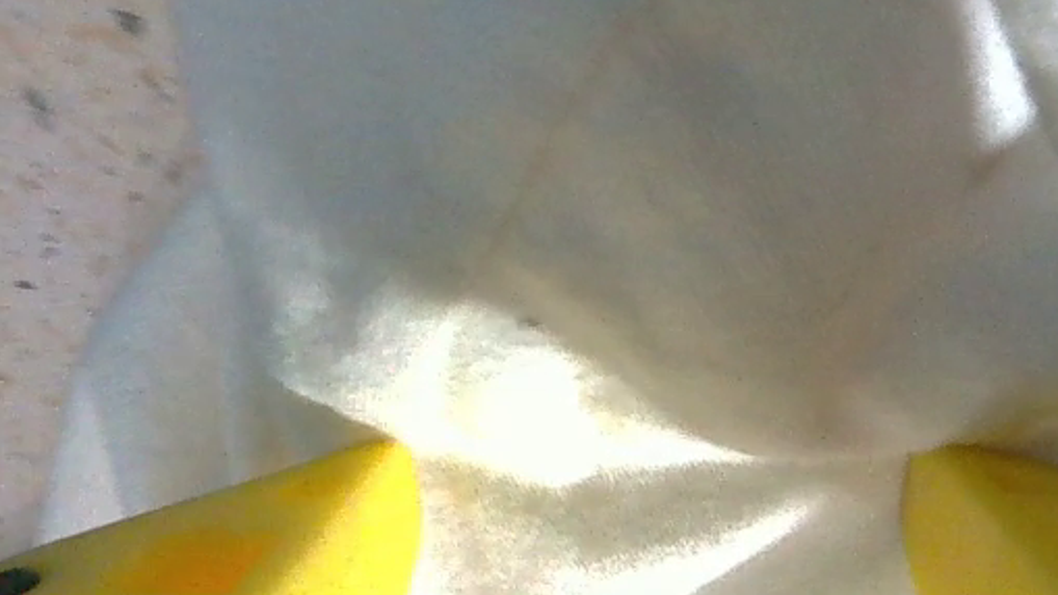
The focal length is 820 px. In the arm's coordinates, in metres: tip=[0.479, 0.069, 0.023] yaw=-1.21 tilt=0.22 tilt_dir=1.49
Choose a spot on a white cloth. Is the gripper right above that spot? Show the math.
White cloth: at (651, 188)
Going straight down, the gripper lands at: (663, 469)
Error right in the image ≈ -0.001 m
Error up in the image ≈ 0.035 m
Image right, in the arm's axes = (cos(yaw), sin(yaw)) = (cos(-1.21), sin(-1.21)) = (0.353, -0.936)
Image up, in the arm's axes = (-sin(yaw), cos(yaw)) = (0.936, 0.353)
Move = error right × image right + error up × image up = -0.001 × (0.353, -0.936) + 0.035 × (0.936, 0.353) = (0.032, 0.013) m
New position = tip + move = (0.479, 0.069) + (0.032, 0.013) = (0.511, 0.082) m
Distance to move = √(0.032² + 0.013²) = 0.035 m
Lined up (within 0.02 m)? 0.035 ≥ 0.02, so no
